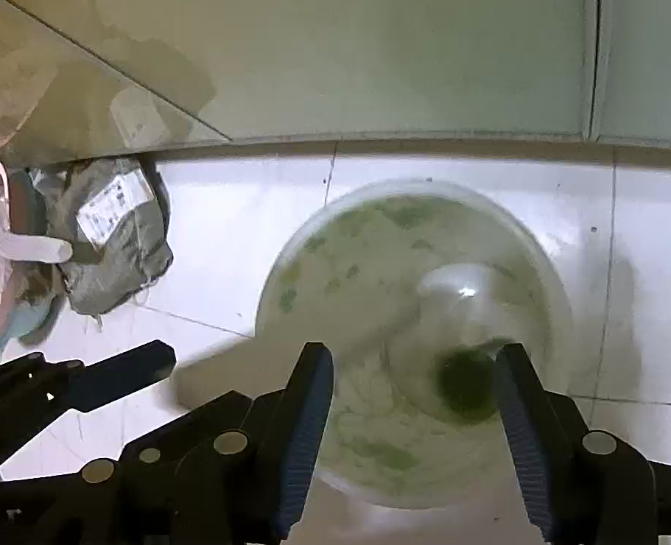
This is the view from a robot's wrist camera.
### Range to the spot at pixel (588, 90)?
21.6 cm

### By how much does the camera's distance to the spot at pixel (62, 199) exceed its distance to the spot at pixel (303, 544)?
16.8 cm

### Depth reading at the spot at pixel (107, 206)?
55.1 cm

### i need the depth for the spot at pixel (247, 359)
48.0 cm

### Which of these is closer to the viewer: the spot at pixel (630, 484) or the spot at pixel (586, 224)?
the spot at pixel (630, 484)

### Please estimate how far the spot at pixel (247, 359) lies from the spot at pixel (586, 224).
36.4 cm

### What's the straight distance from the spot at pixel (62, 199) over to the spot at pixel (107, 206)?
12.3 cm

